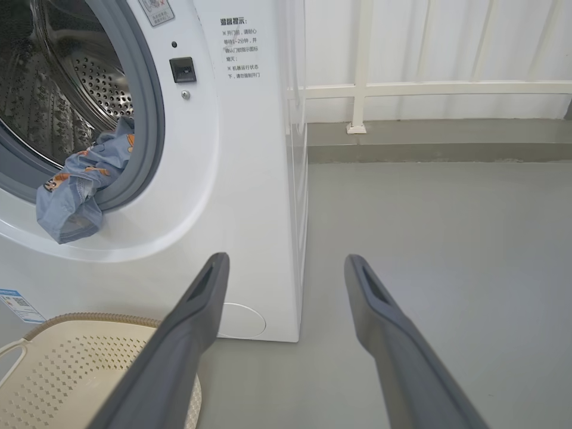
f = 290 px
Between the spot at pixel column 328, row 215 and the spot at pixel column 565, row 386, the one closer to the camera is the spot at pixel column 565, row 386.
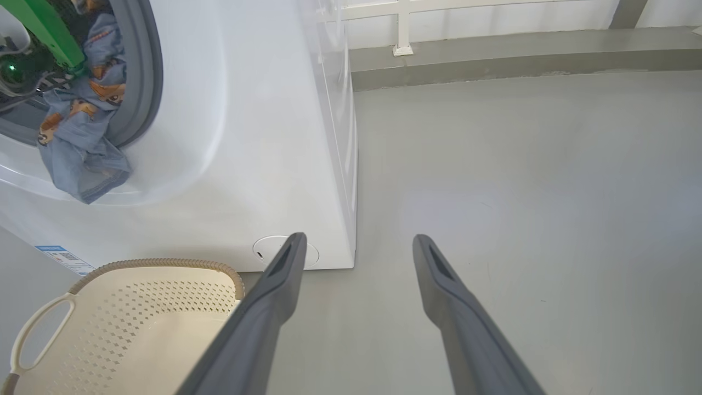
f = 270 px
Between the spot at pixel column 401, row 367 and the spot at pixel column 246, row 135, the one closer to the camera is the spot at pixel column 246, row 135.
